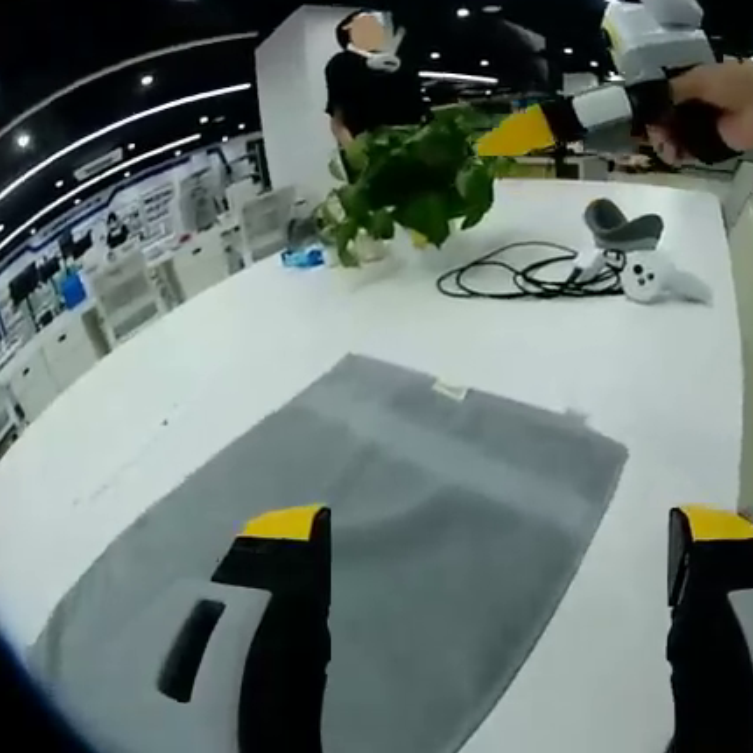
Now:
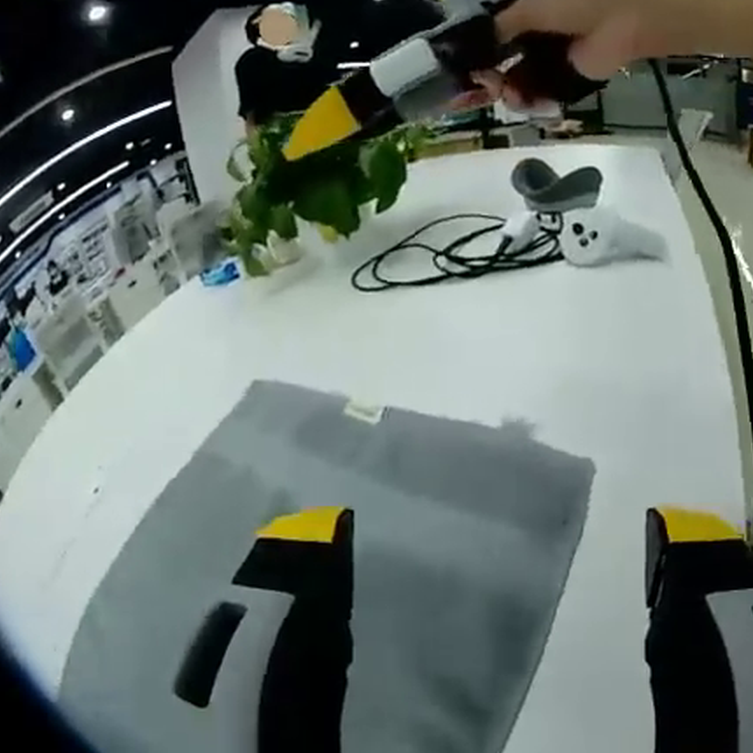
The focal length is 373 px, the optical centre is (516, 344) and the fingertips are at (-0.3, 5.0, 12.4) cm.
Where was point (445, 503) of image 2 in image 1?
[511, 465]
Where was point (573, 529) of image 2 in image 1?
[606, 494]
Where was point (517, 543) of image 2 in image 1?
[561, 500]
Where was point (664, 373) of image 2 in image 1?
[694, 396]
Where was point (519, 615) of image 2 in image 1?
[552, 558]
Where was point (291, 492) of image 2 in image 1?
[381, 446]
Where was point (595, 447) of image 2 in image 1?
[631, 438]
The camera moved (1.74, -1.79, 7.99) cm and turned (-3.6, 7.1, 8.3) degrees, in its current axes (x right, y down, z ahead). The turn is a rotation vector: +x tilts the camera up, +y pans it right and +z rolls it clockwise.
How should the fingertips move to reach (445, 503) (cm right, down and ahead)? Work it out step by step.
In image 1: (511, 465)
Lens distortion: too large to triangulate
Depth ≈ 21.1 cm
Right of the camera ≈ -4.3 cm
Down from the camera ≈ 9.8 cm
From the fingertips = (right, down, depth) − fingertips = (-4.3, 9.8, 21.1) − (-0.3, 5.0, 12.4) = (-4.0, 4.8, 8.7) cm
Between the fingers? no
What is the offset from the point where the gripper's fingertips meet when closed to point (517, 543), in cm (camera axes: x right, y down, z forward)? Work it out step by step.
In image 1: (561, 500)
Lens distortion: too large to triangulate
Depth ≈ 18.6 cm
Right of the camera ≈ 0.1 cm
Down from the camera ≈ 11.1 cm
From the fingertips = (right, down, depth) − fingertips = (0.1, 11.1, 18.6) − (-0.3, 5.0, 12.4) = (0.4, 6.1, 6.2) cm
Between the fingers? no
